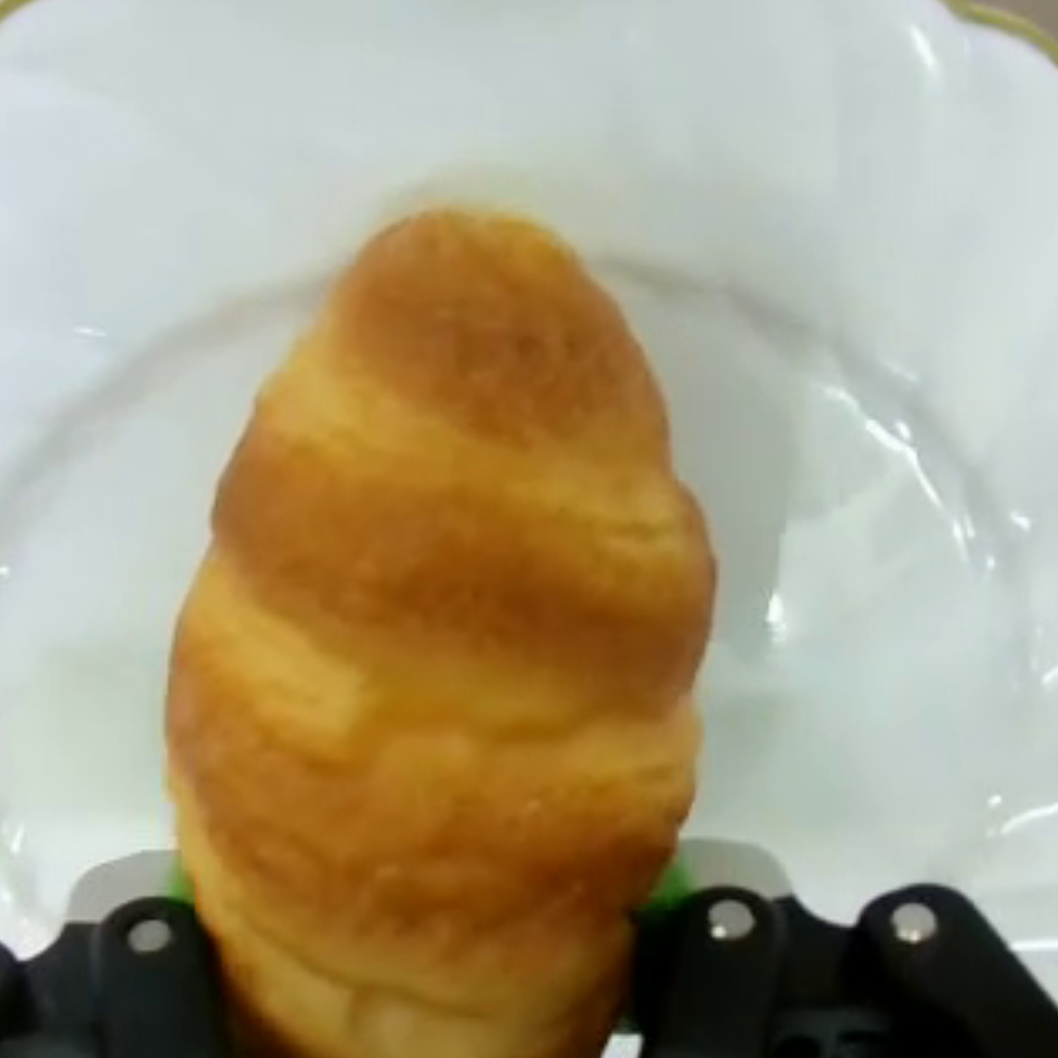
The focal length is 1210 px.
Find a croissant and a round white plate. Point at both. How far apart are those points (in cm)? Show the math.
Croissant: pixel (441, 629), depth ≈ 9.6 cm
Round white plate: pixel (965, 361), depth ≈ 11.5 cm
Offset in the image plane ≈ 6.1 cm
Depth offset = 11.5 - 9.6 = 1.9 cm
Straight-line distance = sqrt(offset in the image plane^2 + depth offset^2) = sqrt(6.1^2 + 1.9^2) = 6.4 cm
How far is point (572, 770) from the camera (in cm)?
9.8
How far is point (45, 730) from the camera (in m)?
0.149
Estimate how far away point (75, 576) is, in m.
0.137
